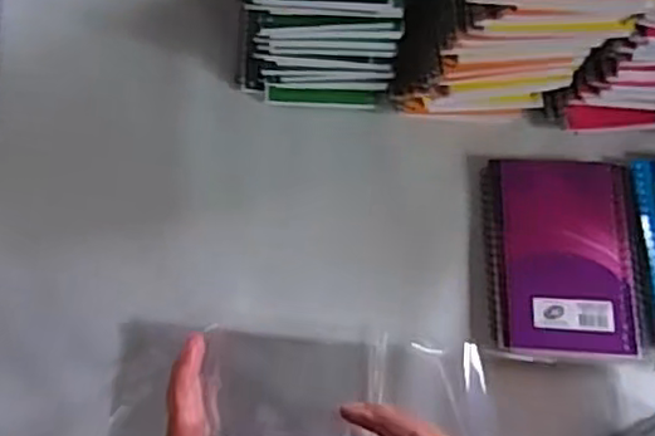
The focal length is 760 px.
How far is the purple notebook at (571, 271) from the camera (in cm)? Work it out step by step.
Edge pixels: (561, 159), (561, 359)
True span ≈ 13.4 cm
Apparent span = 359 - 159 = 200 px
Distance from the camera = focal length × true span / apparent span = 760 × 13.4 / 200 = 50.9 cm
